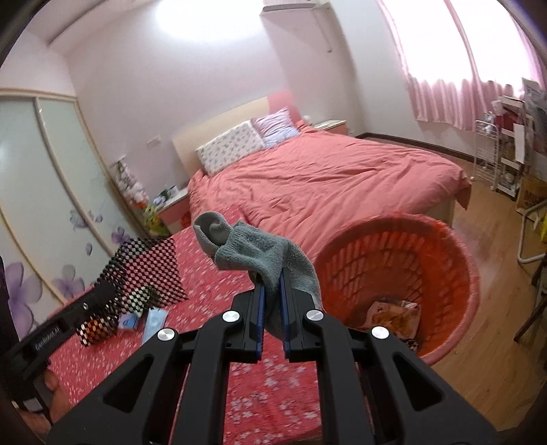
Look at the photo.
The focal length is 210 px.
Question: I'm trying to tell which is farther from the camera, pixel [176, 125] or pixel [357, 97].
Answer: Pixel [357, 97]

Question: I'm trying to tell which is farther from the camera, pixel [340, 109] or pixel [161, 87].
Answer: Pixel [340, 109]

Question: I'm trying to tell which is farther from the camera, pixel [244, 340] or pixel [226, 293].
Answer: Pixel [226, 293]

